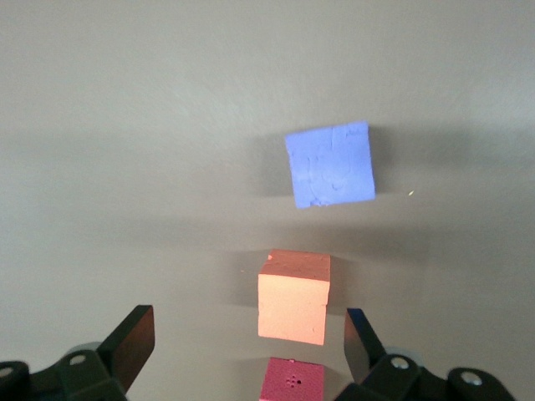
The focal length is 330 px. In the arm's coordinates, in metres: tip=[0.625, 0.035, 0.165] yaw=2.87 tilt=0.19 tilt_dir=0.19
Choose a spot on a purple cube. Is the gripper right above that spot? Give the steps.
Purple cube: at (330, 164)
Where the gripper would land: (288, 237)
Offset right in the picture ≈ 0.040 m
Offset up in the picture ≈ 0.076 m
Picture right, in the arm's axes = (cos(yaw), sin(yaw)) = (cos(2.87), sin(2.87)) = (-0.963, 0.268)
Picture up, in the arm's axes = (-sin(yaw), cos(yaw)) = (-0.268, -0.963)
Move = offset right · picture right + offset up · picture up = 0.040 · (-0.963, 0.268) + 0.076 · (-0.268, -0.963) = (-0.059, -0.062) m
Target = tip + move = (0.625, 0.035) + (-0.059, -0.062) = (0.566, -0.027) m
Distance to move = √((-0.059)² + (-0.062)²) = 0.086 m
Lined up (within 0.02 m)? 0.086 ≥ 0.02, so no
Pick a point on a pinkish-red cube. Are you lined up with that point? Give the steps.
Pinkish-red cube: at (291, 383)
Where the gripper would land: (288, 237)
Offset right in the picture ≈ 0.004 m
Offset up in the picture ≈ -0.146 m
Picture right, in the arm's axes = (cos(yaw), sin(yaw)) = (cos(2.87), sin(2.87)) = (-0.963, 0.268)
Picture up, in the arm's axes = (-sin(yaw), cos(yaw)) = (-0.268, -0.963)
Move = offset right · picture right + offset up · picture up = 0.004 · (-0.963, 0.268) + (-0.146) · (-0.268, -0.963) = (0.035, 0.142) m
Target = tip + move = (0.625, 0.035) + (0.035, 0.142) = (0.660, 0.177) m
Distance to move = √(0.035² + 0.142²) = 0.146 m
Lined up (within 0.02 m)? 0.146 ≥ 0.02, so no
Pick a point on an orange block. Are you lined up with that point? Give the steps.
Orange block: at (292, 297)
Where the gripper would land: (288, 237)
Offset right in the picture ≈ 0.011 m
Offset up in the picture ≈ -0.035 m
Picture right, in the arm's axes = (cos(yaw), sin(yaw)) = (cos(2.87), sin(2.87)) = (-0.963, 0.268)
Picture up, in the arm's axes = (-sin(yaw), cos(yaw)) = (-0.268, -0.963)
Move = offset right · picture right + offset up · picture up = 0.011 · (-0.963, 0.268) + (-0.035) · (-0.268, -0.963) = (-0.001, 0.037) m
Target = tip + move = (0.625, 0.035) + (-0.001, 0.037) = (0.624, 0.072) m
Distance to move = √((-0.001)² + 0.037²) = 0.037 m
Lined up (within 0.02 m)? 0.037 ≥ 0.02, so no
